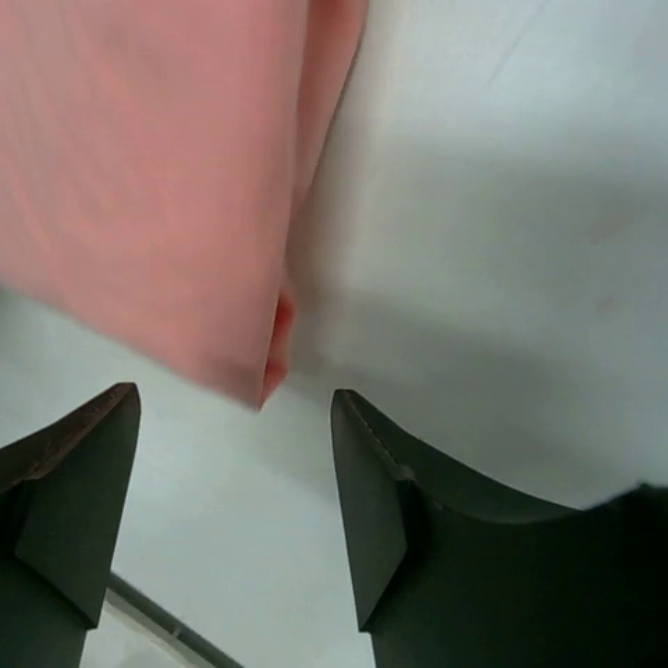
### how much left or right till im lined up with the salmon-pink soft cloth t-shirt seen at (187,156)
Left by 1.5 cm

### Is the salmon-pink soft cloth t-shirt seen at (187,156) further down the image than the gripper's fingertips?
No

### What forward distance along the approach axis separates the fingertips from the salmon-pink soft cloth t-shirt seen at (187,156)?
6.8 cm

